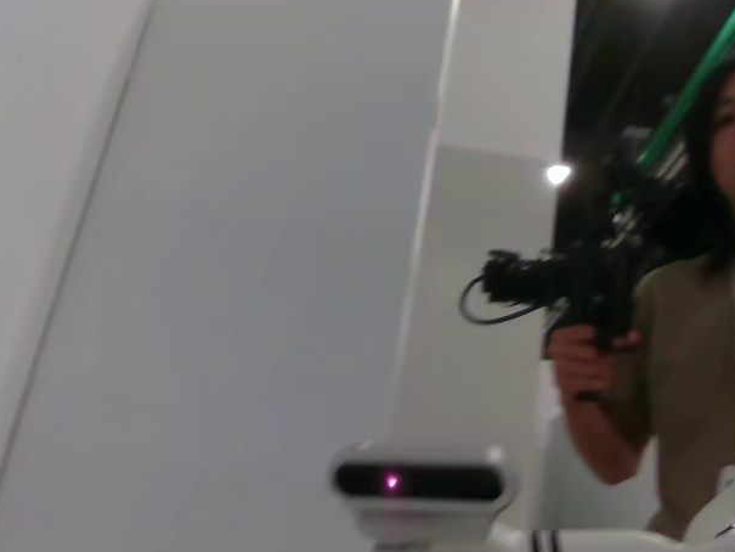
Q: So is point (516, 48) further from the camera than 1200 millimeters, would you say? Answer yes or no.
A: yes
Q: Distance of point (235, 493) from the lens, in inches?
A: 30.4 inches, roughly.
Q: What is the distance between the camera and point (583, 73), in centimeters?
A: Its depth is about 412.1 centimeters.
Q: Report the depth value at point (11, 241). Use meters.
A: Somewhere near 0.737 meters.
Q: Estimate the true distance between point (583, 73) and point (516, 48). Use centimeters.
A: That's roughly 219.2 centimeters.
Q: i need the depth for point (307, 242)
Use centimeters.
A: 85.0 centimeters from the camera.
